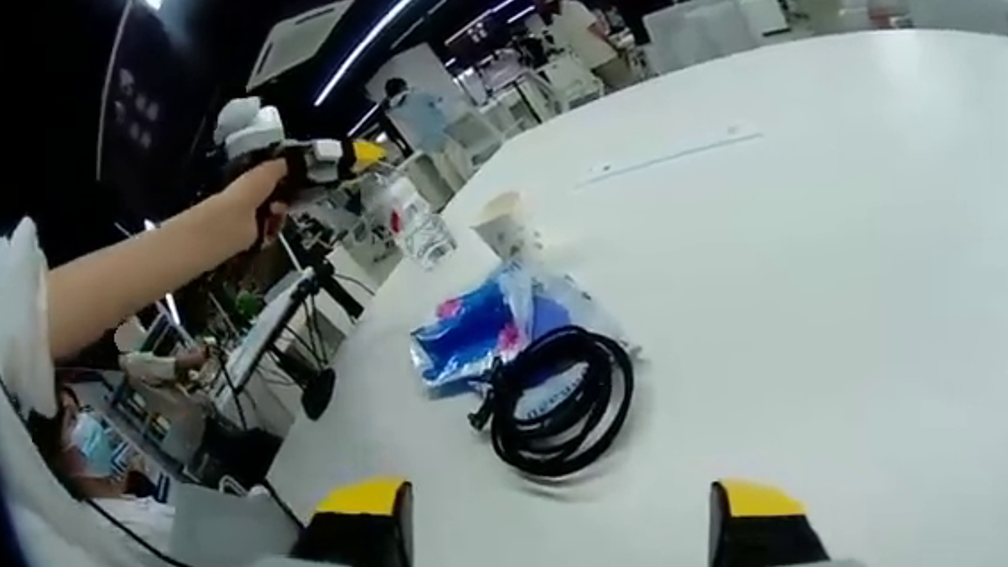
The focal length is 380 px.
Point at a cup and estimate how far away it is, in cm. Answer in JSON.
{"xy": [505, 230], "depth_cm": 39.3}
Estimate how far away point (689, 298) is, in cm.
27.5
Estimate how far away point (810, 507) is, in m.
0.13
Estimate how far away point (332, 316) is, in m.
1.82
